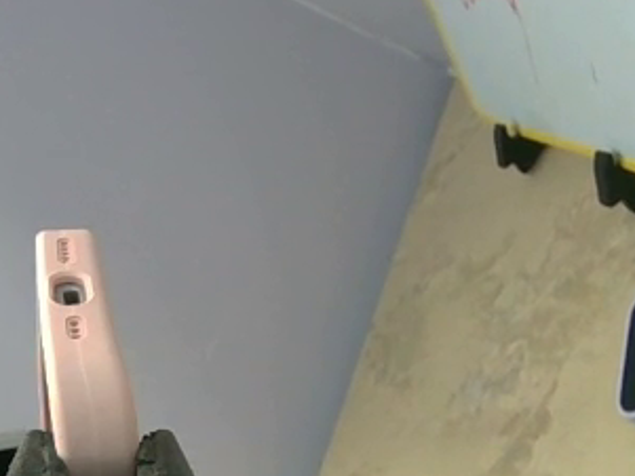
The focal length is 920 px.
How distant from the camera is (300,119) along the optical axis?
0.917 meters

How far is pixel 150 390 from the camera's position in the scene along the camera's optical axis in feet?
2.617

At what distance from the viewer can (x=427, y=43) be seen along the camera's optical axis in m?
0.963

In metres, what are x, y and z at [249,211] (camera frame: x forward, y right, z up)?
(0.874, -0.066, 0.024)

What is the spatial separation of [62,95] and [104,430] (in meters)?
0.764

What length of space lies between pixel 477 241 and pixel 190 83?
319 mm

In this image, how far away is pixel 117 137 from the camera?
84.5 cm

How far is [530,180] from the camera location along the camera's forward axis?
2.297 ft

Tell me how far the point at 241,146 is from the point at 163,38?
0.126 meters

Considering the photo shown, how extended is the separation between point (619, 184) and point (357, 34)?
1.513 feet

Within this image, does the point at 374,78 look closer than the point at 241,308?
No

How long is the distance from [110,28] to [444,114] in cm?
32.4

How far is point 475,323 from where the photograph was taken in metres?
0.673

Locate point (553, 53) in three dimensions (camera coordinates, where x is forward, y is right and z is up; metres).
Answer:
(0.568, 0.126, 0.100)

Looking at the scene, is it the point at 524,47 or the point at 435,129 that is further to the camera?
the point at 435,129

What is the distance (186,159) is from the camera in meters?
0.864

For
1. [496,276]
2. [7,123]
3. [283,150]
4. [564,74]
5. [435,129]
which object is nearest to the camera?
[564,74]

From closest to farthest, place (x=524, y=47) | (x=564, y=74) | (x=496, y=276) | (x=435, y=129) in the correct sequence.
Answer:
(x=564, y=74) → (x=524, y=47) → (x=496, y=276) → (x=435, y=129)

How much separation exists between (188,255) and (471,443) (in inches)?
13.35

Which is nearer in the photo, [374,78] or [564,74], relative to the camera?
[564,74]

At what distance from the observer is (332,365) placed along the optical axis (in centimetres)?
86.4

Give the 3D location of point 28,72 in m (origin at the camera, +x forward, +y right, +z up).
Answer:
(0.830, -0.265, 0.153)

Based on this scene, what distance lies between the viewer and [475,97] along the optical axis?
754 millimetres
